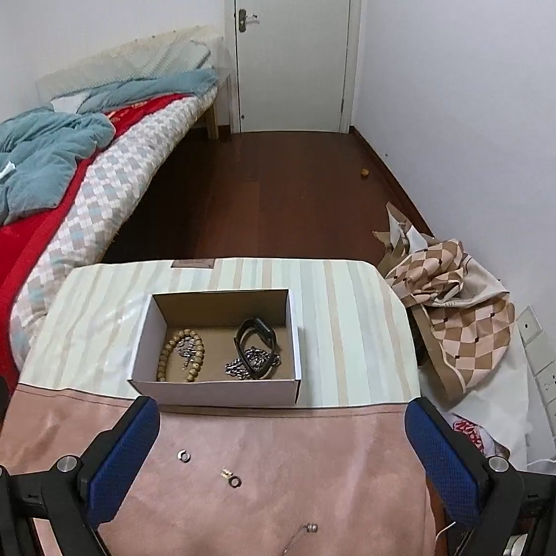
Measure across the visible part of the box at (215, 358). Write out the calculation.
Actual size ≈ 13.4 cm
Edges: (215, 291), (215, 405)
Size in pixels = 405 - 291 = 114 px
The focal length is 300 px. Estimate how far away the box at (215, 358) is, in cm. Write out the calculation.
Distance = focal length × actual size / size in pixels = 300 × 13.4 / 114 = 35.3 cm
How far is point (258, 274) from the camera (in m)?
0.467
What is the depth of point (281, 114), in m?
1.941
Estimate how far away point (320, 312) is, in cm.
42.3
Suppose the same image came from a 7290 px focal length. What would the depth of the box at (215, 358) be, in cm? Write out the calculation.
Distance = focal length × actual size / size in pixels = 7290 × 13.4 / 114 = 856.9 cm
